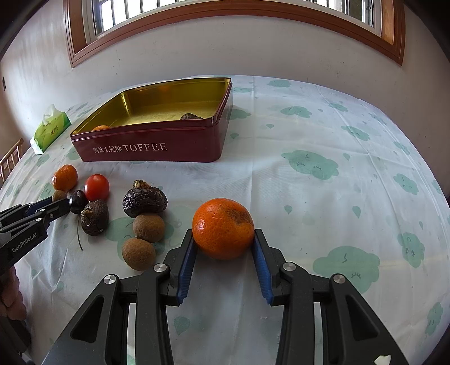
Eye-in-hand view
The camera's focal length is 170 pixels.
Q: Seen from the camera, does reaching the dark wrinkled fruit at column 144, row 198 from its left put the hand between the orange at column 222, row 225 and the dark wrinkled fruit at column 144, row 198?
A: no
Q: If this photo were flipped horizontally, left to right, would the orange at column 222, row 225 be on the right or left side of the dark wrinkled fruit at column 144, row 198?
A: left
